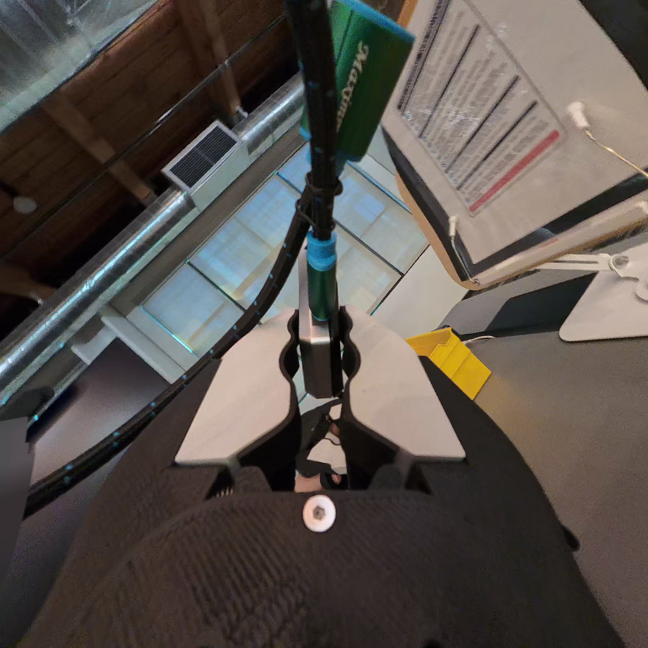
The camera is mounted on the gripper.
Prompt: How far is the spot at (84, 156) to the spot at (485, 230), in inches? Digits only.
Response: 122.7

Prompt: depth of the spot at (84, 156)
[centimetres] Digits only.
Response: 221.5

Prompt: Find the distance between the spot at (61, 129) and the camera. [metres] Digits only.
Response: 1.992

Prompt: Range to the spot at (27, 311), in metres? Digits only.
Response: 2.552

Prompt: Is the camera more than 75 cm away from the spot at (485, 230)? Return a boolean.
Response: False

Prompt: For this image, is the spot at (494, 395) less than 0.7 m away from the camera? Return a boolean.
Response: True

